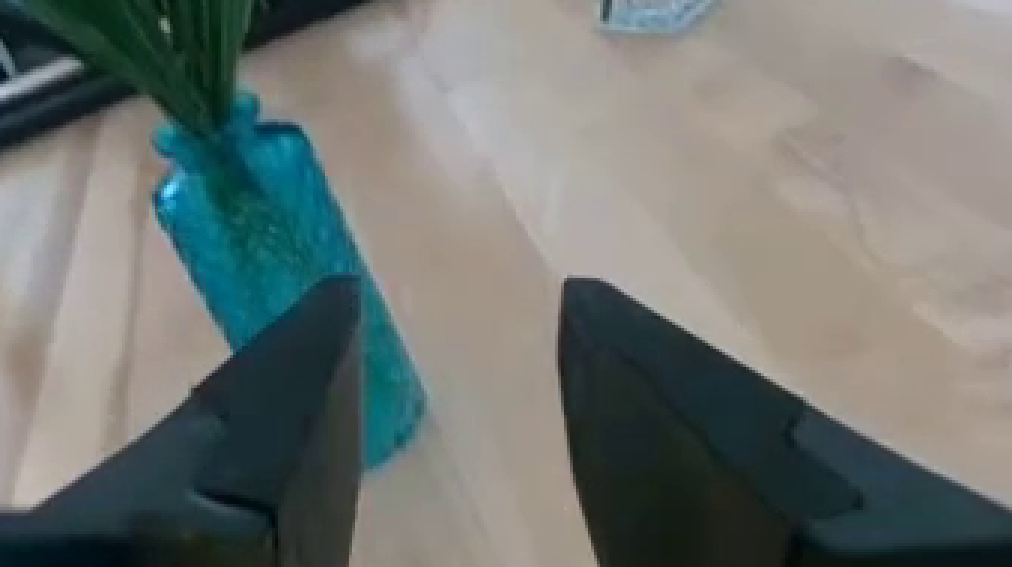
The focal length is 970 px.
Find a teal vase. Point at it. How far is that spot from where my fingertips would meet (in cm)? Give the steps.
Where the fingertips would meet: at (470, 310), depth ≈ 10.9 cm
Teal vase: at (243, 198), depth ≈ 28.5 cm
Ahead = object depth − fingertip depth = 28.5 − 10.9 = 17.6 cm
Right of the fingertips ≈ -5.0 cm
Down from the fingertips ≈ -0.3 cm
Straight-line distance = √(ahead² + right² + down²) = √(17.6² + (-5.0)² + (-0.3)²) = 18.3 cm
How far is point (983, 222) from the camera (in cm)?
32.5
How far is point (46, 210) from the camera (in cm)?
62.3
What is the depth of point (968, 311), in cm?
29.5
